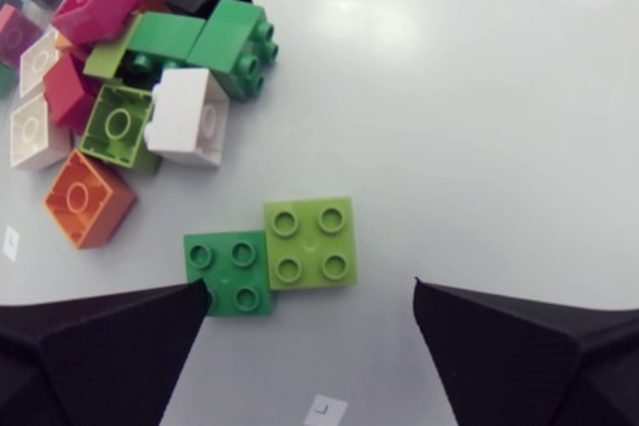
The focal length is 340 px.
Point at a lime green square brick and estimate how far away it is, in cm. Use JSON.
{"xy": [309, 225], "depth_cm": 11.8}
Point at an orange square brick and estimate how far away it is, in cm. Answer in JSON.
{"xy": [90, 198], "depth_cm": 12.1}
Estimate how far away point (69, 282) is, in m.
0.139
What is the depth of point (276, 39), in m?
0.144
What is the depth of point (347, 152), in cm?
13.9
